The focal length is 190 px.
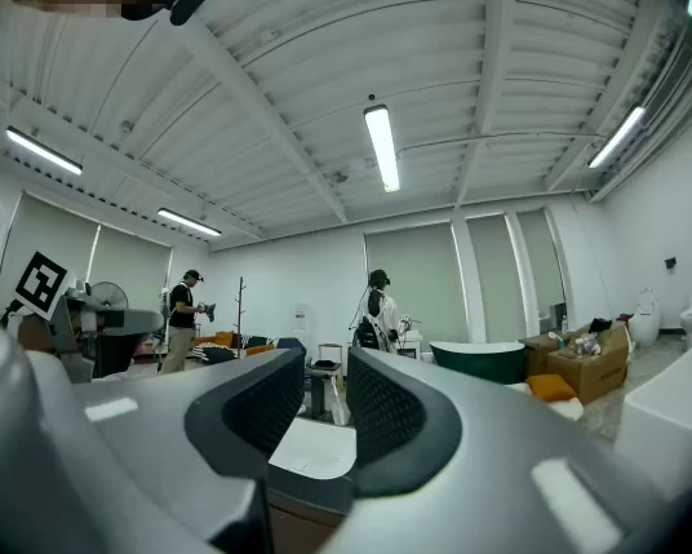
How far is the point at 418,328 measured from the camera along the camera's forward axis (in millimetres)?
3588

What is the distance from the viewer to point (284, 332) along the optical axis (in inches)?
159.00

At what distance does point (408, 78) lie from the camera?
4.362 ft

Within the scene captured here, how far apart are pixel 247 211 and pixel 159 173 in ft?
5.94

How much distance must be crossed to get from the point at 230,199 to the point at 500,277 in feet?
17.41

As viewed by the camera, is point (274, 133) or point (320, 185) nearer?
point (274, 133)

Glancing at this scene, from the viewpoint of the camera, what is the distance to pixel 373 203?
12.116ft

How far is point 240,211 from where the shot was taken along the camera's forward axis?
3.50 metres

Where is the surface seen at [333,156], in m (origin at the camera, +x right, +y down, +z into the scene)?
(-0.147, -1.674, 2.408)

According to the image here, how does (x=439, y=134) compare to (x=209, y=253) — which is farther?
(x=209, y=253)

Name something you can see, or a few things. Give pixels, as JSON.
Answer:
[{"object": "basin", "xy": [311, 446]}]

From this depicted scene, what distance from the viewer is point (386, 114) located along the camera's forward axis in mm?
1454

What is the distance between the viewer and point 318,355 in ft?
12.36

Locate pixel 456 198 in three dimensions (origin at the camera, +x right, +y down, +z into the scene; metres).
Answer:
(2.159, -1.455, 3.337)

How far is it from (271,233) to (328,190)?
6.855ft

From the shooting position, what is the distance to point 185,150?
1781 millimetres

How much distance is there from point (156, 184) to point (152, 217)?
1.75 meters

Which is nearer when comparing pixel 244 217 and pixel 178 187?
pixel 178 187
